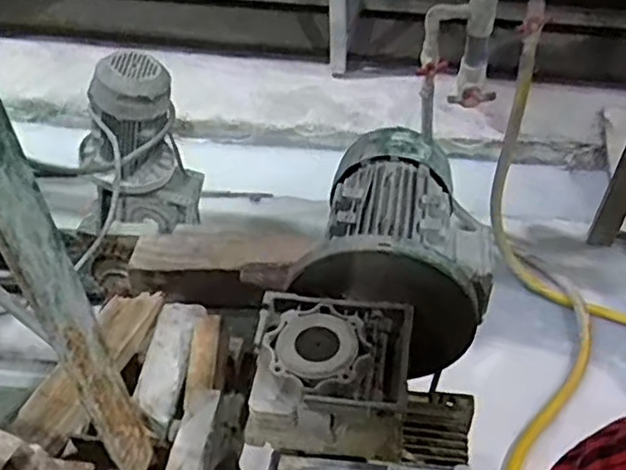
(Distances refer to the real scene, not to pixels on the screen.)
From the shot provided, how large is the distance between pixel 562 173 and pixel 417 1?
0.78 meters

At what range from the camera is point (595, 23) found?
7.992 feet

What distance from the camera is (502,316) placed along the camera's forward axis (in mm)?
1589

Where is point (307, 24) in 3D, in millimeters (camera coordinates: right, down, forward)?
(-19, -826, 2677)

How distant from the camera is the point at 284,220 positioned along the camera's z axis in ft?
6.54

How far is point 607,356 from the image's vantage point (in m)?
1.58

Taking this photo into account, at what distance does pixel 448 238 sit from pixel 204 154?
5.674 feet

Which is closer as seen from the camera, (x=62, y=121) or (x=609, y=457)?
(x=609, y=457)

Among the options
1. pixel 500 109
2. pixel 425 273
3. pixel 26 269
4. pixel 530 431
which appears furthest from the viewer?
pixel 500 109

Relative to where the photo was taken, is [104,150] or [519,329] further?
[519,329]

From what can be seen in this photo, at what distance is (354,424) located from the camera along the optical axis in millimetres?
570

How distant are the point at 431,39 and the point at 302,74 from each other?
1173 mm

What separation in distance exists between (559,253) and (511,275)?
224mm

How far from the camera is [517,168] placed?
2060mm

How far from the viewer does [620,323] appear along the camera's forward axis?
163.4cm

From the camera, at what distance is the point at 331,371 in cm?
57.6

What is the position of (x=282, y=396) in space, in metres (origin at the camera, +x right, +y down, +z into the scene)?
(-0.027, 0.142, 0.589)

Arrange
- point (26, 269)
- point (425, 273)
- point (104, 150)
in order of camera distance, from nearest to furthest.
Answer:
1. point (26, 269)
2. point (425, 273)
3. point (104, 150)

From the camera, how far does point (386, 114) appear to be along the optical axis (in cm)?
232.4

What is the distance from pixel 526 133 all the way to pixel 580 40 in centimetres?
56.6

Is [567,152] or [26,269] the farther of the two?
[567,152]

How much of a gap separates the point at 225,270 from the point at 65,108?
147.6 centimetres

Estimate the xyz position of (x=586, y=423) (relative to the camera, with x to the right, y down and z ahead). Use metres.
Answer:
(0.649, 0.446, 1.543)
